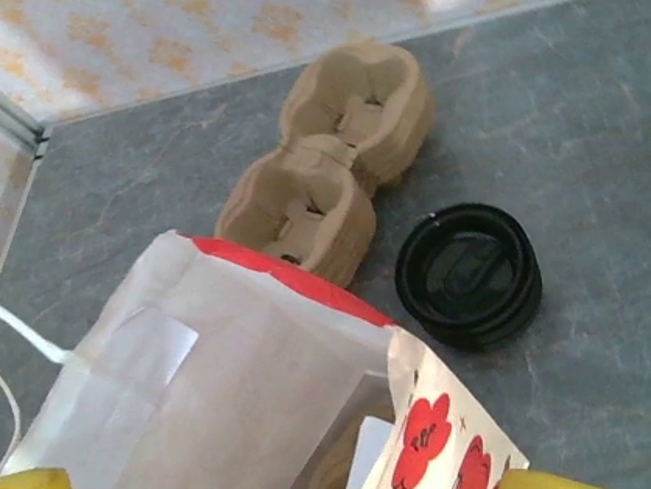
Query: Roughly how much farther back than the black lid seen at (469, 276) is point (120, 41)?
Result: Behind the black lid seen at (469, 276), at a greater camera distance, sits point (120, 41), by 11.2 inches.
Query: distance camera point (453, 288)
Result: The camera is separated from point (453, 288) by 16.3 inches.
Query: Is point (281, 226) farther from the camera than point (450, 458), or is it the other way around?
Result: Comparing how far point (281, 226) and point (450, 458) are from the camera, the farther is point (281, 226).
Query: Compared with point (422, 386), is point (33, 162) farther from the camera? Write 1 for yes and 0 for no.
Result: 1
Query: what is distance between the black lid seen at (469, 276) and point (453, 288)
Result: The distance separating the black lid seen at (469, 276) and point (453, 288) is roughly 0.5 inches.
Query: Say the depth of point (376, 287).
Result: In this image, the depth of point (376, 287) is roughly 19.6 inches.
